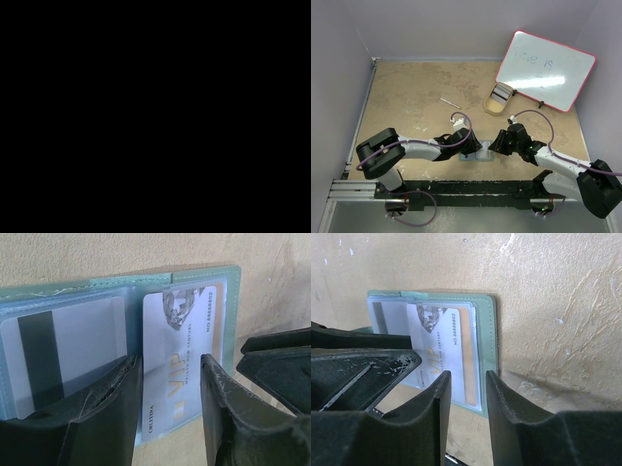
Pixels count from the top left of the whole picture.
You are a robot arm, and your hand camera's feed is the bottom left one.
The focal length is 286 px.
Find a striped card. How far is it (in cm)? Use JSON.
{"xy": [40, 350], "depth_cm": 12.4}
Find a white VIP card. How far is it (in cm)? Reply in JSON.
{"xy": [182, 324], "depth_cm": 16.4}
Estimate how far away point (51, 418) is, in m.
0.07
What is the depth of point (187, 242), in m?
0.16
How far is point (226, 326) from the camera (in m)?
0.20
